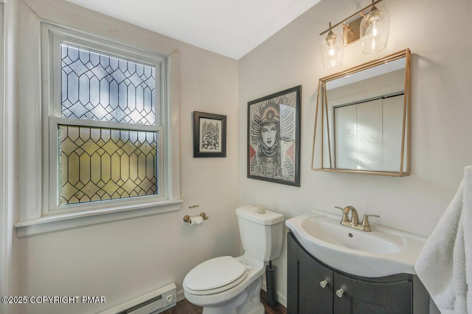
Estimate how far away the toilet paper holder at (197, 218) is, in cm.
175.6
